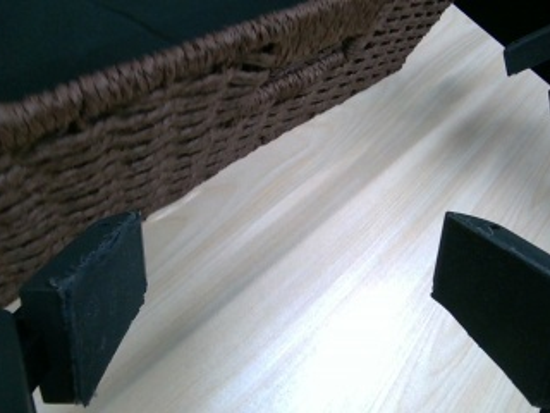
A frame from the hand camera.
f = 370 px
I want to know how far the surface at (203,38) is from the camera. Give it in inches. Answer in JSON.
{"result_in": 4.8}
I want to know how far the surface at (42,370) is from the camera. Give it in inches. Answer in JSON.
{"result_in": 2.4}
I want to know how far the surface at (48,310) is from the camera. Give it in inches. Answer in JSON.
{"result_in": 2.4}
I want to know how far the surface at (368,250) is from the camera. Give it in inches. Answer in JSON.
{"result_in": 10.2}
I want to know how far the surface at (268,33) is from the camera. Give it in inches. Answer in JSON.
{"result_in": 5.5}
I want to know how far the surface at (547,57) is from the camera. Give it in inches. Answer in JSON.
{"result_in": 11.3}
